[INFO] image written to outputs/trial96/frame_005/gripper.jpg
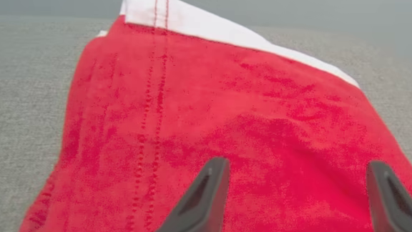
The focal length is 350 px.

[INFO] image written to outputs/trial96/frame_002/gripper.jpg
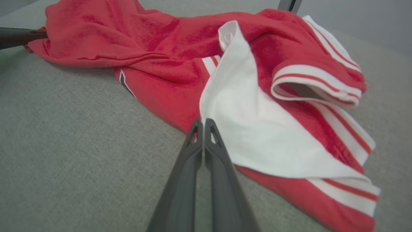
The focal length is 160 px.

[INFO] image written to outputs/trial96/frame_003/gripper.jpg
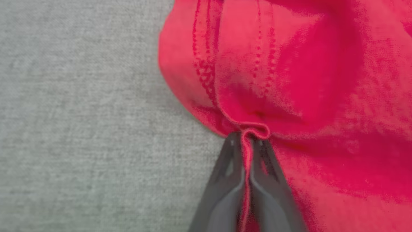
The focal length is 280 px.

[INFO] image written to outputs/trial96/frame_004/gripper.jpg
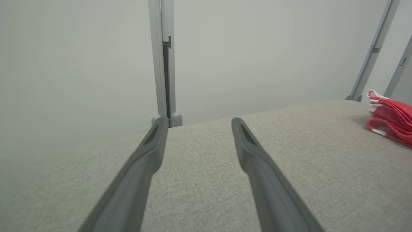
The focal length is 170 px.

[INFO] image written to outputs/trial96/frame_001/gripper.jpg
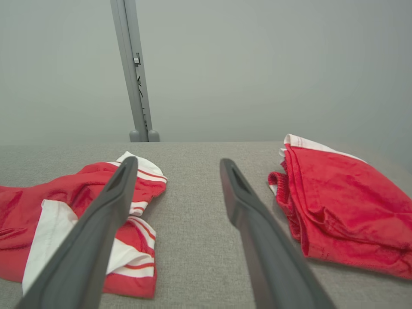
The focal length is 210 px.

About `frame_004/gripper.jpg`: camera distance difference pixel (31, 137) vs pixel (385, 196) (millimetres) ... 291
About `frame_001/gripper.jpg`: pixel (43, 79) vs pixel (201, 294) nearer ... pixel (201, 294)
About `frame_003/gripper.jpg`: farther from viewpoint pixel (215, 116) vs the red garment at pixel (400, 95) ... pixel (215, 116)
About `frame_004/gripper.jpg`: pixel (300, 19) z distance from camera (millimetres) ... 610
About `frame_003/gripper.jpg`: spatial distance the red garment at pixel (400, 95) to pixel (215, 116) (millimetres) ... 65
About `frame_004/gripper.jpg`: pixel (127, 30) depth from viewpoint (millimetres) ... 439
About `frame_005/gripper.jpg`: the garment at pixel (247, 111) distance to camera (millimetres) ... 144
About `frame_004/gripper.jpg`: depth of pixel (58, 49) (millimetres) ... 401
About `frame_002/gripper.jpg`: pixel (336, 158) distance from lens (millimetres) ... 104
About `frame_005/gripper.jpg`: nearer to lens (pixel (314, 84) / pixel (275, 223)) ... pixel (275, 223)
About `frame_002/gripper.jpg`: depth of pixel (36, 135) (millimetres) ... 131
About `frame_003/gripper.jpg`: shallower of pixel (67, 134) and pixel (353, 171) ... pixel (353, 171)
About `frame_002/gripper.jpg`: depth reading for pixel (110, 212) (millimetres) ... 99
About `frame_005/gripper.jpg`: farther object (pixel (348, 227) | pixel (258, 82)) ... pixel (258, 82)
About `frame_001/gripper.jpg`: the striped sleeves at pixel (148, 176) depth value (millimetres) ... 299
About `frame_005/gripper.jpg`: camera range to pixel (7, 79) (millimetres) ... 225
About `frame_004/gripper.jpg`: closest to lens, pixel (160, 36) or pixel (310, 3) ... pixel (160, 36)
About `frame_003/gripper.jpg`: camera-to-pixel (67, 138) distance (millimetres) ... 108
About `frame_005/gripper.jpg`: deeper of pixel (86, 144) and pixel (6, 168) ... pixel (6, 168)
